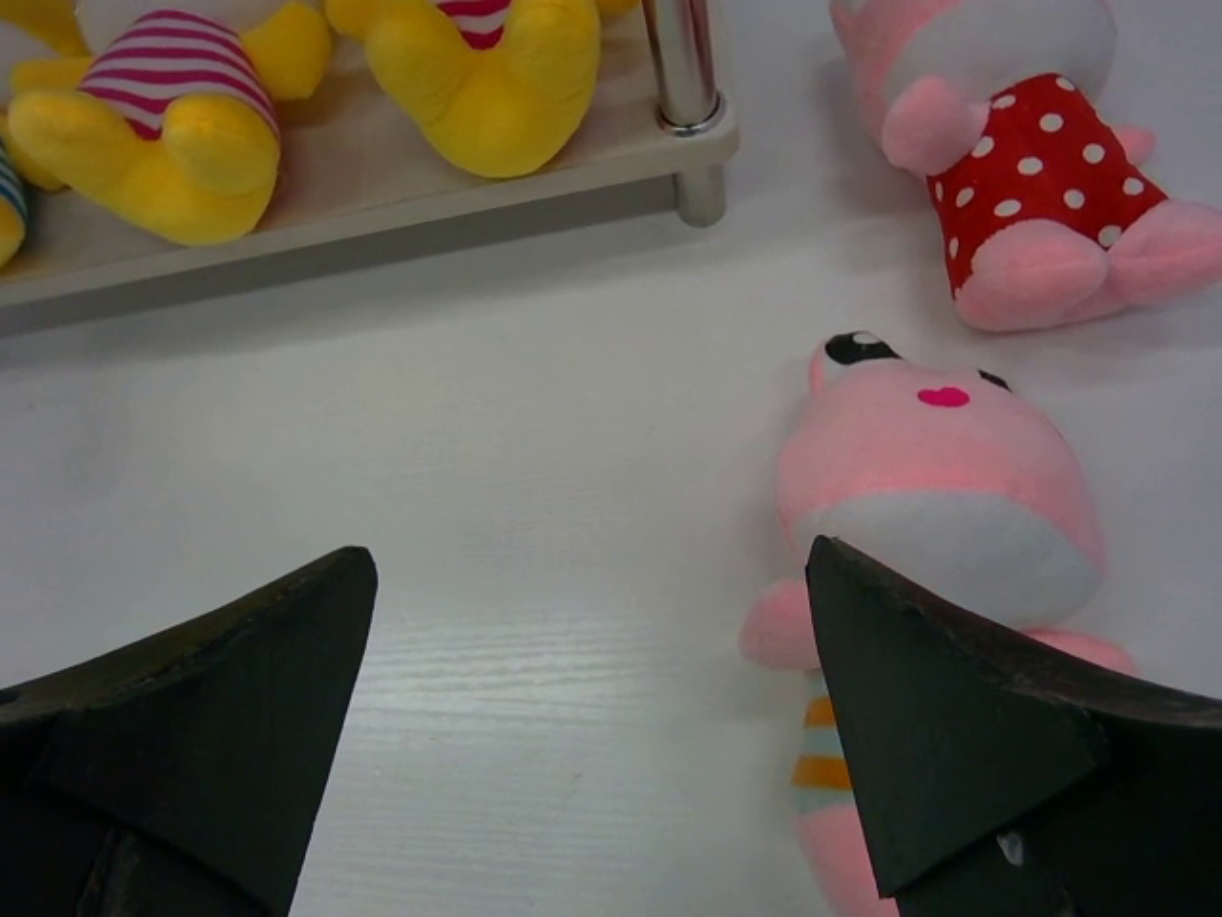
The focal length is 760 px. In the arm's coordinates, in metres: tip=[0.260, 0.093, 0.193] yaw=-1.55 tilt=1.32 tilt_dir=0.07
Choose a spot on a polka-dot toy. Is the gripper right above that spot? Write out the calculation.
Polka-dot toy: pixel (1045, 161)
Going straight down, the gripper lands at: (697, 692)
Error right in the image ≈ 0.151 m
Error up in the image ≈ 0.175 m
Image right, in the arm's axes = (cos(yaw), sin(yaw)) = (cos(-1.55), sin(-1.55)) = (0.021, -1.000)
Image up, in the arm's axes = (-sin(yaw), cos(yaw)) = (1.000, 0.021)
Move = error right × image right + error up × image up = 0.151 × (0.021, -1.000) + 0.175 × (1.000, 0.021) = (0.178, -0.147) m
New position = tip + move = (0.260, 0.093) + (0.178, -0.147) = (0.438, -0.054) m
Length of the move = √(0.178² + (-0.147)²) = 0.231 m
Lined up (within 0.02 m)? 0.231 ≥ 0.02, so no
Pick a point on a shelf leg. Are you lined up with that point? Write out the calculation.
Shelf leg: pixel (680, 39)
Going straight down, the gripper lands at: (697, 692)
Error right in the image ≈ 0.022 m, ignoring height (the point only appears left of the landing spot because of the viewpoint)
Error up in the image ≈ 0.225 m
Image right, in the arm's axes = (cos(yaw), sin(yaw)) = (cos(-1.55), sin(-1.55)) = (0.021, -1.000)
Image up, in the arm's axes = (-sin(yaw), cos(yaw)) = (1.000, 0.021)
Move = error right × image right + error up × image up = 0.022 × (0.021, -1.000) + 0.225 × (1.000, 0.021) = (0.225, -0.017) m
New position = tip + move = (0.260, 0.093) + (0.225, -0.017) = (0.485, 0.076) m
Length of the move = √(0.225² + (-0.017)²) = 0.226 m
Lined up (within 0.02 m)? 0.226 ≥ 0.02, so no
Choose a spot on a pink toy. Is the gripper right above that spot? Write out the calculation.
Pink toy: pixel (978, 90)
Going straight down, the gripper lands at: (697, 692)
Error right in the image ≈ 0.134 m
Error up in the image ≈ 0.211 m
Image right, in the arm's axes = (cos(yaw), sin(yaw)) = (cos(-1.55), sin(-1.55)) = (0.021, -1.000)
Image up, in the arm's axes = (-sin(yaw), cos(yaw)) = (1.000, 0.021)
Move = error right × image right + error up × image up = 0.134 × (0.021, -1.000) + 0.211 × (1.000, 0.021) = (0.214, -0.130) m
New position = tip + move = (0.260, 0.093) + (0.214, -0.130) = (0.474, -0.037) m
Length of the move = √(0.214² + (-0.130)²) = 0.250 m
Lined up (within 0.02 m)? 0.250 ≥ 0.02, so no
